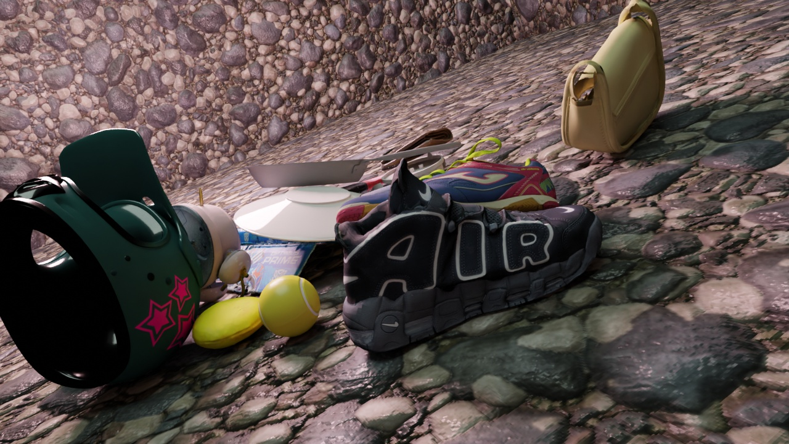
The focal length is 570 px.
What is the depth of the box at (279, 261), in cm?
85.0
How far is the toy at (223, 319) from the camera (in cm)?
66.4
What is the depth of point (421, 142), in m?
0.946
